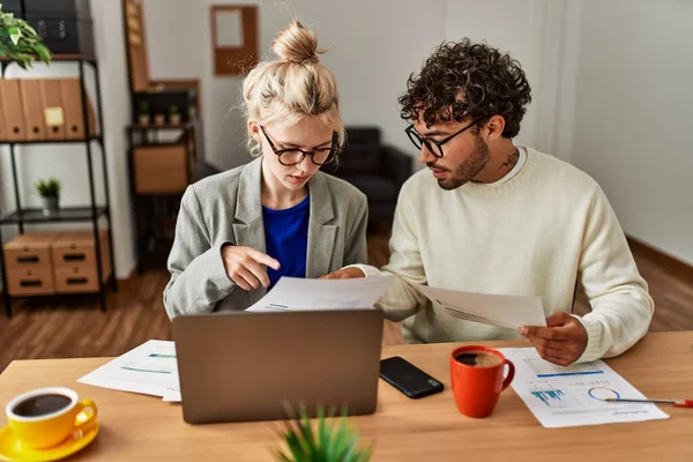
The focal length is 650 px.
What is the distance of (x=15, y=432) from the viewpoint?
935 mm

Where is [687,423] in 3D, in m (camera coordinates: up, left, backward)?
(-0.31, -0.55, -1.05)

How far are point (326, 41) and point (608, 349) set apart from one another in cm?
539

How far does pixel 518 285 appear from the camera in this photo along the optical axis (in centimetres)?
155

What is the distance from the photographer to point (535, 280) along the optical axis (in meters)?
1.55

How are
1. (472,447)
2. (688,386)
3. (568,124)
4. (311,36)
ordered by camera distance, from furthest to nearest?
(568,124) > (311,36) > (688,386) > (472,447)

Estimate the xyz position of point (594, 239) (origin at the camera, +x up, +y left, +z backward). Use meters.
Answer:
(-0.02, -0.58, -1.51)

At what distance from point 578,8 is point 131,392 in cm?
511

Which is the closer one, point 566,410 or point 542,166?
point 566,410

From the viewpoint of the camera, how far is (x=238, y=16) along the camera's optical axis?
611 centimetres

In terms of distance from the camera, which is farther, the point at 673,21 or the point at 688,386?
the point at 673,21

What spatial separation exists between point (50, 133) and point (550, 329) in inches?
127

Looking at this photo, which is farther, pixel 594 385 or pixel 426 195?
pixel 426 195

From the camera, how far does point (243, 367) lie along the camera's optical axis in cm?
100

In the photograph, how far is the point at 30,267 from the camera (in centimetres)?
373

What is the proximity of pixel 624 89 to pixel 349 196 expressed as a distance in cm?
404

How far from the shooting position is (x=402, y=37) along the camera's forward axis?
6246mm

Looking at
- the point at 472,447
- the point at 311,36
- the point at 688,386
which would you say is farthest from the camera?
the point at 311,36

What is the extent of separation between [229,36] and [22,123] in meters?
2.96

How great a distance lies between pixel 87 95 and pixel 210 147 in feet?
9.22

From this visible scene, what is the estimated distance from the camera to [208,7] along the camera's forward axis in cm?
609

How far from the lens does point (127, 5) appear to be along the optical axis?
4500mm

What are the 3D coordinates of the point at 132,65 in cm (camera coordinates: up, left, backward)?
(116, 150, -455)
